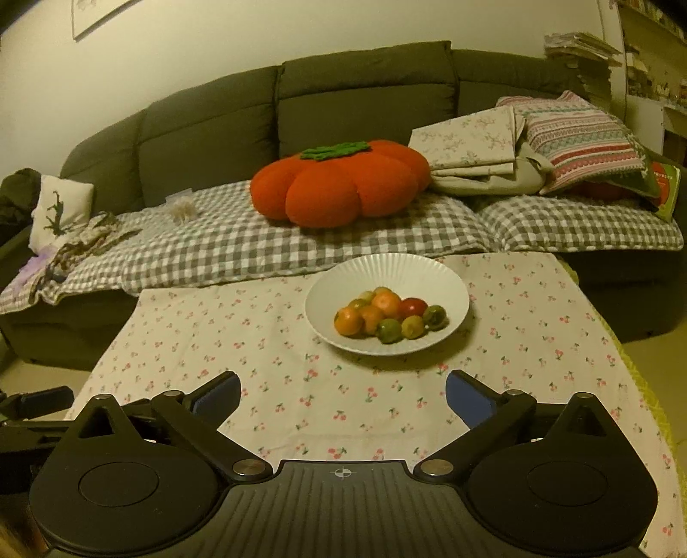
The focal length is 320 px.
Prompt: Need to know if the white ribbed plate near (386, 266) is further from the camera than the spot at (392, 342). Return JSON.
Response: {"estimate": true}

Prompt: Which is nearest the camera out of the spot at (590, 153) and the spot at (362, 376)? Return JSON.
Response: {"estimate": "spot at (362, 376)"}

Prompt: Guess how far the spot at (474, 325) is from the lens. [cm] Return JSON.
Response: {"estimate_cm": 39.3}

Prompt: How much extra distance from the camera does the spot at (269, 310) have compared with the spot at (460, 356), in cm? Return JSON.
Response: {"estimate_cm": 11.6}

